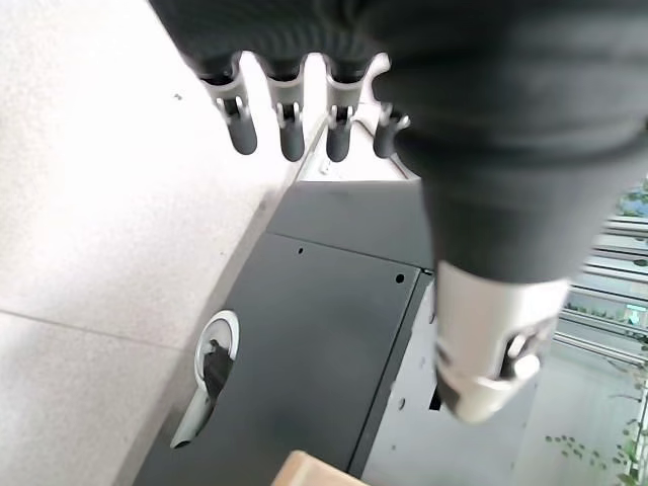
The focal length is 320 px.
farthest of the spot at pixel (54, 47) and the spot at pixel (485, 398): spot at pixel (54, 47)
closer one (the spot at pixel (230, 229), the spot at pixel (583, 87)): spot at pixel (583, 87)
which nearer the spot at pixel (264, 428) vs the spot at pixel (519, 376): spot at pixel (519, 376)
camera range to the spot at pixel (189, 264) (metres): 0.548
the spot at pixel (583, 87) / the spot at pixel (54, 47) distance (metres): 0.604
